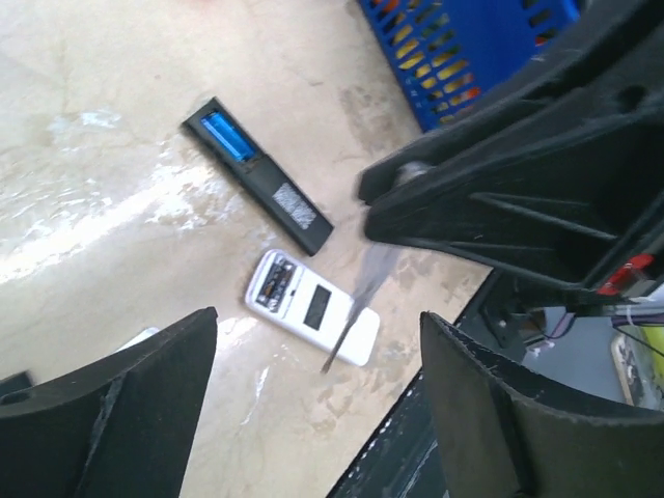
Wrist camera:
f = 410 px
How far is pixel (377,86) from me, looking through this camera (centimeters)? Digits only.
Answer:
46.3
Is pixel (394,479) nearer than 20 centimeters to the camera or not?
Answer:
no
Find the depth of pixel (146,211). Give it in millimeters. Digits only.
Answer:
286
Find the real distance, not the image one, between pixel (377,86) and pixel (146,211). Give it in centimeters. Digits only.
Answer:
30.0
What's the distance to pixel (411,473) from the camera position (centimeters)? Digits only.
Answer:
39.7
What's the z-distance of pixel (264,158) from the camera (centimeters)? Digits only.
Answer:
33.7
